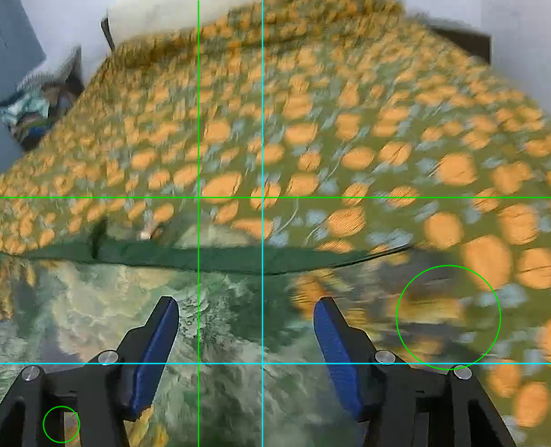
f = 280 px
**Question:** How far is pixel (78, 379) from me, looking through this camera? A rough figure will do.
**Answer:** around 6 centimetres

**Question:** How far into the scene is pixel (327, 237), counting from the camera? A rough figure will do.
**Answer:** around 27 centimetres

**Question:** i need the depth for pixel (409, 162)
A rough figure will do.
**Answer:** around 32 centimetres

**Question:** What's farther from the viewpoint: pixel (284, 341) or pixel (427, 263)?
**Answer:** pixel (427, 263)

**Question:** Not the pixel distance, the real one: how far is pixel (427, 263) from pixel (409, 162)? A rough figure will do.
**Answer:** around 15 centimetres

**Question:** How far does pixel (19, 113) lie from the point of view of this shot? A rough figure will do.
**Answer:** around 125 centimetres

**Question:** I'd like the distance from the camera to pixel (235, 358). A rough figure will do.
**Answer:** around 18 centimetres

